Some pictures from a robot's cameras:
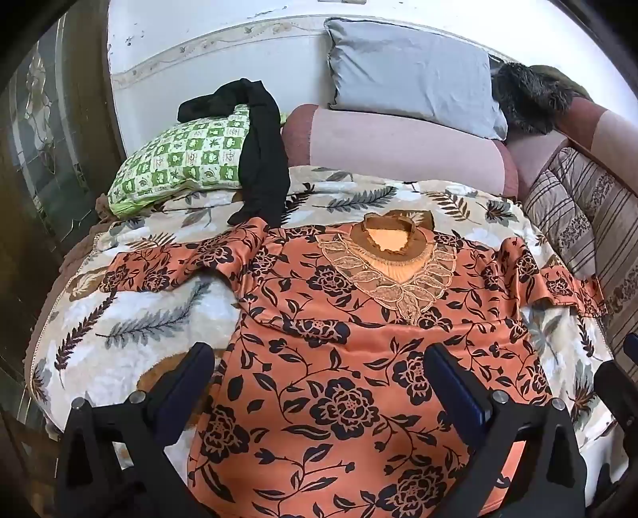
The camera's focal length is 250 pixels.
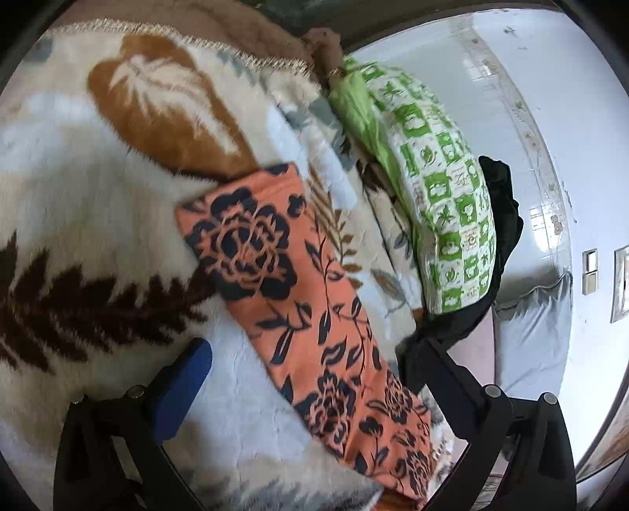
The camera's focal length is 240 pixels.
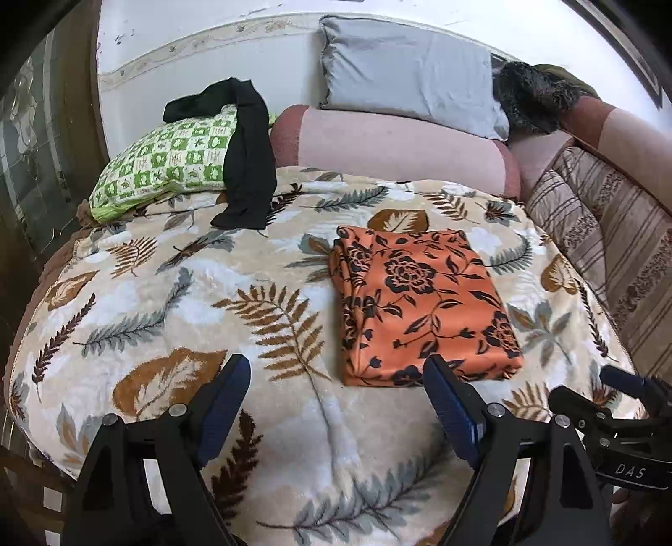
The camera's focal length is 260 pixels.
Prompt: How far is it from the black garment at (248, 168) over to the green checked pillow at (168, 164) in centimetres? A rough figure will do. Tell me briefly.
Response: 19 cm or so.

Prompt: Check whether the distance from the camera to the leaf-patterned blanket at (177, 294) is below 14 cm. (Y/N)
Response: N

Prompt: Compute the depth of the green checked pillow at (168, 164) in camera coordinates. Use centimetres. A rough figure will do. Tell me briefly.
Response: That's 44 cm.

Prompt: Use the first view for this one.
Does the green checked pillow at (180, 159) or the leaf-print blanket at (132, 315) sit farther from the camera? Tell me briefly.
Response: That would be the green checked pillow.

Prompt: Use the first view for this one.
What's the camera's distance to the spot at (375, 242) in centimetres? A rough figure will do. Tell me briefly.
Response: It's 44 cm away.

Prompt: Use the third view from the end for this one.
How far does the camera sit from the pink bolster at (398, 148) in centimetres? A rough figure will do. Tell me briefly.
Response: It's 59 cm away.

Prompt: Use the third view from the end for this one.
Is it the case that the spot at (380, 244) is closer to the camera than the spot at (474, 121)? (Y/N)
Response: Y

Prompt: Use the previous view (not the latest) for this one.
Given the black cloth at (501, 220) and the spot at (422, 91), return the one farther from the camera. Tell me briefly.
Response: The more distant is the black cloth at (501, 220).

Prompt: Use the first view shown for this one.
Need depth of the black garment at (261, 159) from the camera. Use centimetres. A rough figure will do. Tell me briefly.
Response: The black garment at (261, 159) sits about 51 cm away.

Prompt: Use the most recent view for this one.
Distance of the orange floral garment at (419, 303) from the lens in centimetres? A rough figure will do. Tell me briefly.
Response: Somewhere near 30 cm.

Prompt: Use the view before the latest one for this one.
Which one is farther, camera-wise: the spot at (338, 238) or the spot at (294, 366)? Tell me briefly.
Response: It's the spot at (338, 238).

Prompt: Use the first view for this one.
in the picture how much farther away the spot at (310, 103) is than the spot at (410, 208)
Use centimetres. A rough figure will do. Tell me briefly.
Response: Approximately 19 cm.

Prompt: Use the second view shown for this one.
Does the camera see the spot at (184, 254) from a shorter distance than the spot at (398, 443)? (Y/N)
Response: Y

